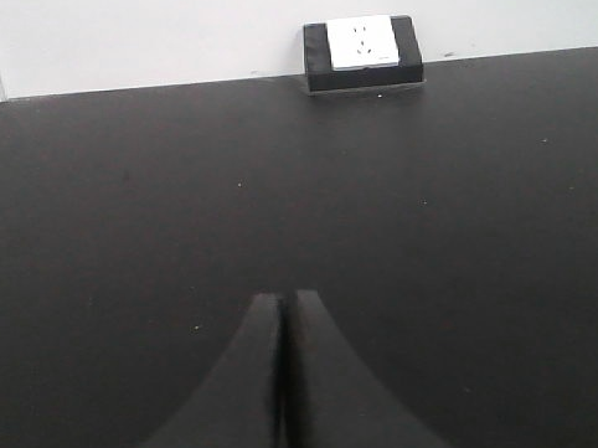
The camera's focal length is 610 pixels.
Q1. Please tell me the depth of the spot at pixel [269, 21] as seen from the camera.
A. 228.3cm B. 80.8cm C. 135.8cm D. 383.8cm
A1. B. 80.8cm

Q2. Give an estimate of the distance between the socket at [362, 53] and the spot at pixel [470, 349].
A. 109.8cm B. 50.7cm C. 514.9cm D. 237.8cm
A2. B. 50.7cm

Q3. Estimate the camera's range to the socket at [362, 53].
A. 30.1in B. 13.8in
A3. A. 30.1in

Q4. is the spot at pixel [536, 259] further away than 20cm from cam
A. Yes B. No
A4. A. Yes

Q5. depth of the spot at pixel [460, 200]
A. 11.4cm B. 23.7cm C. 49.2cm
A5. C. 49.2cm

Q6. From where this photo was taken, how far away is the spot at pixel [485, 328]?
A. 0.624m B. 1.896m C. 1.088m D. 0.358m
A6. D. 0.358m

